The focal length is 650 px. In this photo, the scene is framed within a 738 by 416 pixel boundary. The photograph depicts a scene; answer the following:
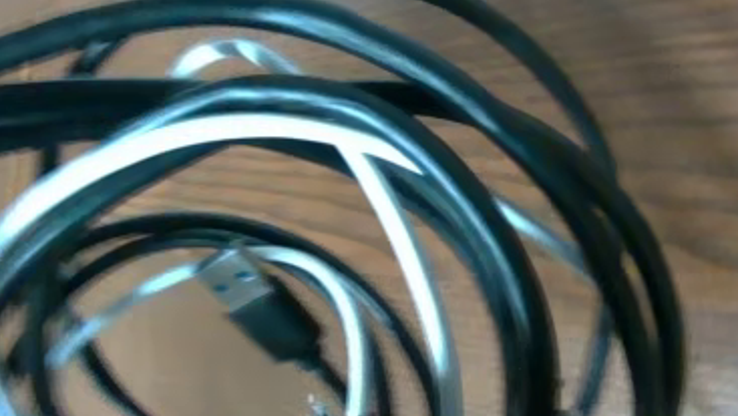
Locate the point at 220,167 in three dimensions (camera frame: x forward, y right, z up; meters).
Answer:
(0.445, -0.098, 0.026)

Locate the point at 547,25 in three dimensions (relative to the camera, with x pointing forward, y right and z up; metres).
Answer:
(0.263, 0.073, 0.074)

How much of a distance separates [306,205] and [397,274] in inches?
3.30

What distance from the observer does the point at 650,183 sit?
22.1 centimetres

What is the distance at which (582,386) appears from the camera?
0.223 m

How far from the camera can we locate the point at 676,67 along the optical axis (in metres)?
0.220

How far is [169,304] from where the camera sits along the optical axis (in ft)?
1.559

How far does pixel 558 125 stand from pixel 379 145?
0.564 feet

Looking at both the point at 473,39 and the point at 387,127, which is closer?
the point at 387,127

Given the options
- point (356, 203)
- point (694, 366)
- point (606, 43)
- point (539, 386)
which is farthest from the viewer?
point (356, 203)

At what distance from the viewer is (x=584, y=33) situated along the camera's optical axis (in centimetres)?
24.9

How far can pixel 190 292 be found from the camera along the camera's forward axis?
455 millimetres

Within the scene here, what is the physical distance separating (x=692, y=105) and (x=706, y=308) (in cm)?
6.8

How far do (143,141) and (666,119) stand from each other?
0.181 meters

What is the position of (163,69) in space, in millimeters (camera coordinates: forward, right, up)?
(529, -159, 108)

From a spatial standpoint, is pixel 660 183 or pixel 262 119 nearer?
pixel 262 119

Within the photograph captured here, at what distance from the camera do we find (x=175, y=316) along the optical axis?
0.468m

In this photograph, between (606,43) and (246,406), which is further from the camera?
(246,406)

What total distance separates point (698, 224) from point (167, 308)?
0.376 metres

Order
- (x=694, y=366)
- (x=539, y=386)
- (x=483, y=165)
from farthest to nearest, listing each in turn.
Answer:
(x=483, y=165)
(x=694, y=366)
(x=539, y=386)

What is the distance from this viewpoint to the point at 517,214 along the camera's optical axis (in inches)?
9.88

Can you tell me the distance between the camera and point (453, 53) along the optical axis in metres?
0.300
